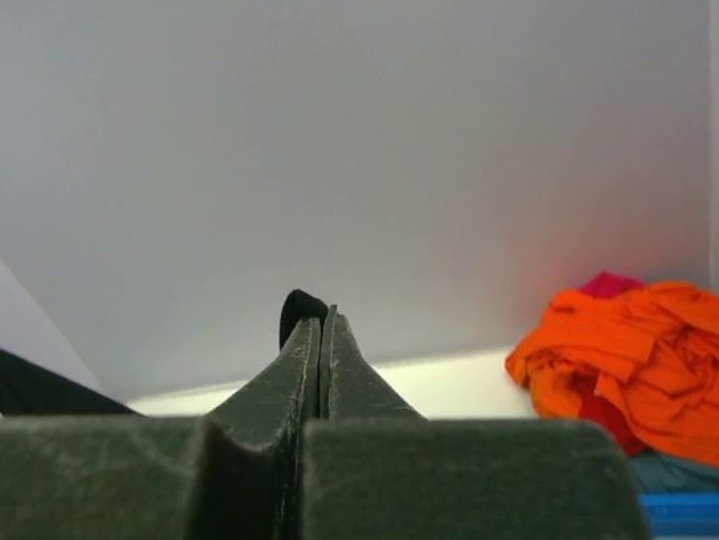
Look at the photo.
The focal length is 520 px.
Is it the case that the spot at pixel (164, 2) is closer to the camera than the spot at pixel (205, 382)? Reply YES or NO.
YES
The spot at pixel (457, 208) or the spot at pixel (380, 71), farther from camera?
Seen from the camera, of the spot at pixel (457, 208) and the spot at pixel (380, 71) the further one is the spot at pixel (457, 208).
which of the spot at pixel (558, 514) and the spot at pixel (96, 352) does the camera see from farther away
Measured from the camera, the farther of the spot at pixel (558, 514) and the spot at pixel (96, 352) is the spot at pixel (96, 352).
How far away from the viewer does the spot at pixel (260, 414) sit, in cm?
In this image, the depth of the spot at pixel (260, 414) is roughly 8.0cm.
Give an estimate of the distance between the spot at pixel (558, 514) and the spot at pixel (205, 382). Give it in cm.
distance from the spot at pixel (558, 514) to the spot at pixel (205, 382) is roughly 115.2cm
